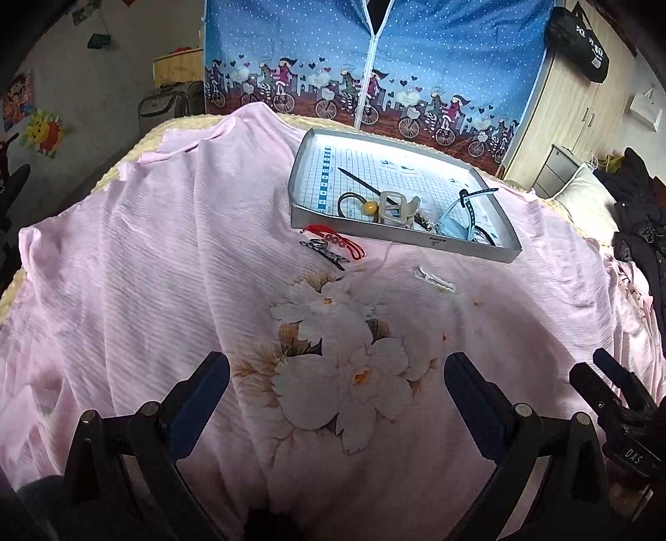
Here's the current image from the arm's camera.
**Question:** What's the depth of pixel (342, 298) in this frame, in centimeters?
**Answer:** around 21.3 cm

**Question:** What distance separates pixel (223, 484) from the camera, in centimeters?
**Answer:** around 10.1 cm

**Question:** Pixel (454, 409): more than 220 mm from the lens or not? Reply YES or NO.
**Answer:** NO

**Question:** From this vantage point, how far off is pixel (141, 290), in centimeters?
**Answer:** around 17.2 cm

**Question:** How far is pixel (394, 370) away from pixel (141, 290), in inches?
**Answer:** around 8.5 in

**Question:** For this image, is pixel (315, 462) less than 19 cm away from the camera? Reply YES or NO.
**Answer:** YES

